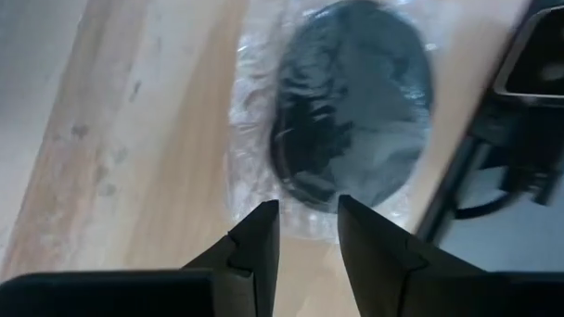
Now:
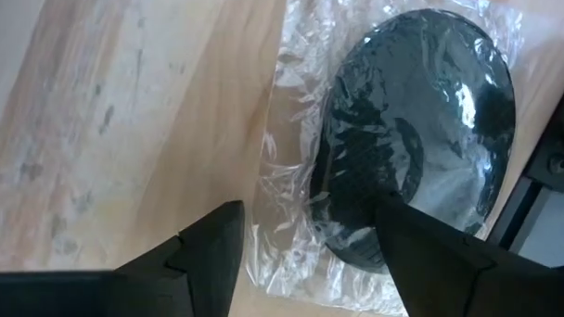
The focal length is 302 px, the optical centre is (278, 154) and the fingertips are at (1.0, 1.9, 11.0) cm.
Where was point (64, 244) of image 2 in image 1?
[106, 187]
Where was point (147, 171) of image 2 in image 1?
[166, 129]
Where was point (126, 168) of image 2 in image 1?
[151, 126]
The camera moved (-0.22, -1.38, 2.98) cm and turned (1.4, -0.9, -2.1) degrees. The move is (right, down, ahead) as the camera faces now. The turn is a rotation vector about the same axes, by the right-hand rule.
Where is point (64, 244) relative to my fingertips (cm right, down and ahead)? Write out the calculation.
Same point in image 1: (106, 187)
Lens distortion: small
Corrected for the turn = (106, 187) rotated by (-1.4, 0.9, 2.1) degrees = (111, 188)
Shift in y = 188 - 244 = -56 px
Pixels from centre = 188 - 154 = 34 px
Depth = (focal length · move down - pixels from centre · move ahead) / shift = (302 · (-1.38) - 34 · 2.98) / (-56) = (-416.76 - 101.32) / (-56) = -518.08 / (-56) = 9.3 cm
Right of the camera ≈ -6.7 cm
Down from the camera ≈ 2.8 cm
Offset = (right, down, depth) - fingertips = (-6.7, 2.8, 9.3) - (1.0, 1.9, 11.0) = (-7.7, 0.9, -1.7) cm
Between the fingers? no
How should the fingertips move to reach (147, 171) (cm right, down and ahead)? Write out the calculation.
Same point in image 1: (166, 129)
Lens distortion: small
Corrected for the turn = (166, 129) rotated by (-1.4, 0.9, 2.1) degrees = (172, 133)
Shift in y = 133 - 171 = -38 px
Pixels from centre = 133 - 154 = -21 px
Depth = (focal length · move down - pixels from centre · move ahead) / shift = (302 · (-1.38) - (-21) · 2.98) / (-38) = (-416.76 - (-62.58)) / (-38) = -354.18 / (-38) = 9.3 cm
Right of the camera = (x - centre x) · depth / focal length = (147 - 278) · 9.3 / 302 = -4.0 cm
Down from the camera = (y - centre y) · depth / focal length = (171 - 154) · 9.3 / 302 = 0.5 cm
Offset = (right, down, depth) - fingertips = (-4.0, 0.5, 9.3) - (1.0, 1.9, 11.0) = (-5.0, -1.4, -1.7) cm
Between the fingers? no
